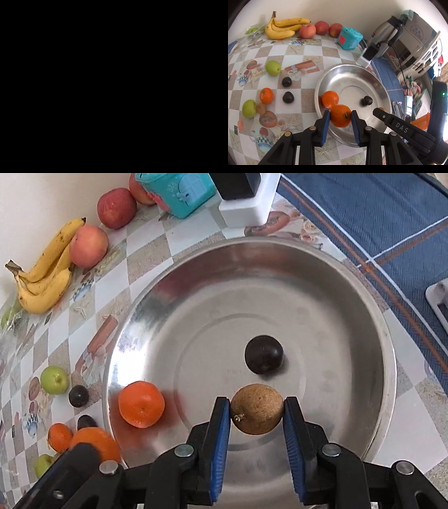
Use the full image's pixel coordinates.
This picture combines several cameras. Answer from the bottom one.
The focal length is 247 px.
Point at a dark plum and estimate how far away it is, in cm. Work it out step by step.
Pixel: (263, 354)
Opposite edges: (244, 357), (284, 353)
Size in pixels = sqrt((284 - 244)^2 + (357 - 353)^2) = 40 px
Actual size ≈ 2.9 cm
Depth = focal length * actual size / size in pixels = 247 * 2.9 / 40 = 17.9 cm
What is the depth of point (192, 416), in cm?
19.3
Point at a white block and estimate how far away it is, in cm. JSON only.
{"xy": [246, 211], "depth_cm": 23.6}
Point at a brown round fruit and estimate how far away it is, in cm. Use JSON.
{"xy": [256, 413], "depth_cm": 11.2}
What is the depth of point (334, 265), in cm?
16.7
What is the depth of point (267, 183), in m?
0.240
